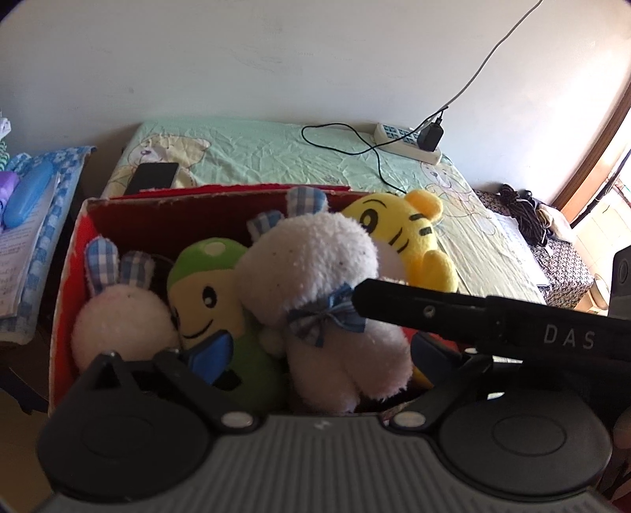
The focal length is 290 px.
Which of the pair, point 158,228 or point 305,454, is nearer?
point 305,454

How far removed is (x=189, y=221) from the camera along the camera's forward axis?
0.223m

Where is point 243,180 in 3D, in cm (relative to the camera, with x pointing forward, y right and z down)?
(43.5, -12.7, -12.7)

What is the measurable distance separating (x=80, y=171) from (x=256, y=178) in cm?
34.2

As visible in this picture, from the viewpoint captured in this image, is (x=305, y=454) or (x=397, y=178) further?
(x=397, y=178)

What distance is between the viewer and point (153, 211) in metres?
0.201

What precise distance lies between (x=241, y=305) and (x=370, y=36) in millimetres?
599

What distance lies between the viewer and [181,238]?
0.758 feet

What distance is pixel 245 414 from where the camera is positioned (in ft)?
0.200

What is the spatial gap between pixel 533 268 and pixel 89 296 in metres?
0.978

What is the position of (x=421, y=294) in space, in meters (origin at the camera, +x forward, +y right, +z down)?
(0.115, 0.039, 0.013)

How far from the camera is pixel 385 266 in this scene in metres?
0.212

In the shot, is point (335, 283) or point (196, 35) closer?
point (335, 283)

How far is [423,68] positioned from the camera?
1.817ft

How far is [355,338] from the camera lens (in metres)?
0.146

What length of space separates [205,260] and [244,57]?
19.46 inches

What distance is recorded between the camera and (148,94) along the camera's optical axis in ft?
1.475

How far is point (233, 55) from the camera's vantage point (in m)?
0.449

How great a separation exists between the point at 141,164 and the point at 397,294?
0.451 meters

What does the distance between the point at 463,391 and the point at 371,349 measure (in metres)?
0.076

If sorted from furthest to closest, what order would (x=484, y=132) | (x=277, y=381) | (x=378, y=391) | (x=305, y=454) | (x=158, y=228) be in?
(x=484, y=132) > (x=158, y=228) > (x=277, y=381) > (x=378, y=391) > (x=305, y=454)

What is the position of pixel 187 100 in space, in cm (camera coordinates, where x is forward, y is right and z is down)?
(49.4, -28.5, -33.6)

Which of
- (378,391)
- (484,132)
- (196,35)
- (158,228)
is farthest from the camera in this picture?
(484,132)
